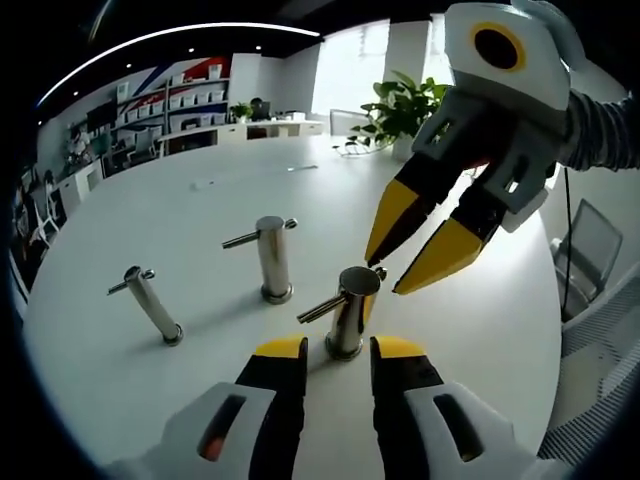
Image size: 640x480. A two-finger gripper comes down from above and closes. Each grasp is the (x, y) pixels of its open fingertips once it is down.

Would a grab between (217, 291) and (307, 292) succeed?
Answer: No

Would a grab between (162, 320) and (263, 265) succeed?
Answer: No

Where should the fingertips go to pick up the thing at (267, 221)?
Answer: [[246, 247], [305, 273]]

